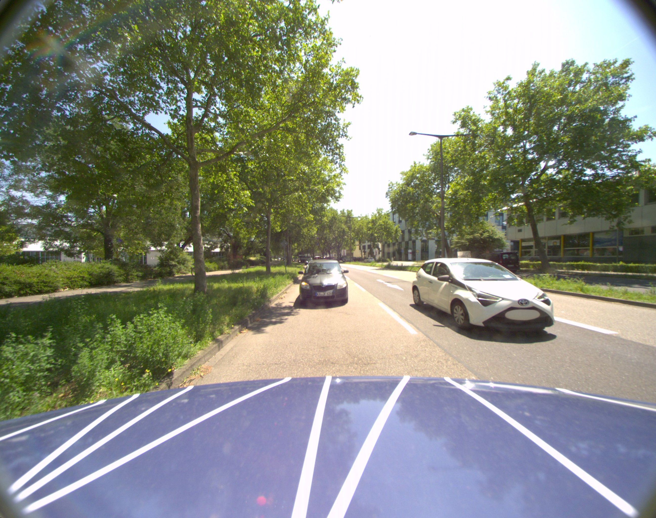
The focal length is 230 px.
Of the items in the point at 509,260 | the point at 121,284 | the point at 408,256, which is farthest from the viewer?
the point at 408,256

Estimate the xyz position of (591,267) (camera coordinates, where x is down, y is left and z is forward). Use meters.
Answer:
(0.56, -23.24, 20.45)

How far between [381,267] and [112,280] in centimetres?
2837

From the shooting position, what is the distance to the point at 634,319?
5.82 meters

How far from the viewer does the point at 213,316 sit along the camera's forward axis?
20.0ft

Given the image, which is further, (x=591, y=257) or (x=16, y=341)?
(x=591, y=257)

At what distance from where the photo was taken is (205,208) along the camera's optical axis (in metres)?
16.5

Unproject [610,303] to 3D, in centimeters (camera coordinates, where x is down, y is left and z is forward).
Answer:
(131, -875, 717)

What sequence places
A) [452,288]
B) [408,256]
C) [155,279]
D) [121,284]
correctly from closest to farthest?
[452,288] → [121,284] → [155,279] → [408,256]

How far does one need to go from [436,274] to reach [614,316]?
5011mm

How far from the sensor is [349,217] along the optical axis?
55.1m

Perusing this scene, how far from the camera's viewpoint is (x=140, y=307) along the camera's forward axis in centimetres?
691

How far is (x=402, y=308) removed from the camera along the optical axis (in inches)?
299

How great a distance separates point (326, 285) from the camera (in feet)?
25.1

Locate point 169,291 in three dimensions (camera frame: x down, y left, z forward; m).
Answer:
(1.38, 7.38, 10.62)

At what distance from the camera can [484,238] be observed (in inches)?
1609

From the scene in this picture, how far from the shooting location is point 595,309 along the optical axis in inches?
273

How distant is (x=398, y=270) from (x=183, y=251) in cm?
2163

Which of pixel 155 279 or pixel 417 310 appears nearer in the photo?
pixel 417 310

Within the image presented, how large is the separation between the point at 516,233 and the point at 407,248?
34.5 m

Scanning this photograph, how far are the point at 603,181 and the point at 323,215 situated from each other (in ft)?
94.4

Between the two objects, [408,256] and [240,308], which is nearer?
[240,308]

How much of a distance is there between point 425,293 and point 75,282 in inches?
615
